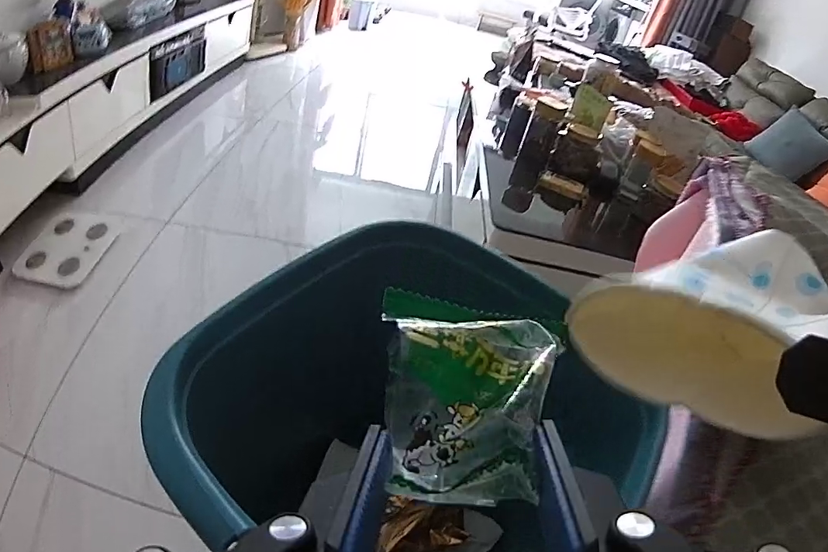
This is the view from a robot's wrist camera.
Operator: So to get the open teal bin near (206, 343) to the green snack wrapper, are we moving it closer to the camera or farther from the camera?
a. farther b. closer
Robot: b
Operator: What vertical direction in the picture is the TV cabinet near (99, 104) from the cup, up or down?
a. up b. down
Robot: a
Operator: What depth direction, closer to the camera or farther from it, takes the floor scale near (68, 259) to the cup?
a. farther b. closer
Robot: b
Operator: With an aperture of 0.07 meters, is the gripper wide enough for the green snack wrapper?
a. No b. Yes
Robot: b
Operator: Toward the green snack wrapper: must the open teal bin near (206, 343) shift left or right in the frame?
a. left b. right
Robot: b
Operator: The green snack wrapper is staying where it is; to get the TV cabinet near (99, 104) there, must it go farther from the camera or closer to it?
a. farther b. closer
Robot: b
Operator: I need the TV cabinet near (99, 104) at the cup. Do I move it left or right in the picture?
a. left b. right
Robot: b
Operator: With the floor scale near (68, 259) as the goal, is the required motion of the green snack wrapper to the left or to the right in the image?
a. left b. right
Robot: a
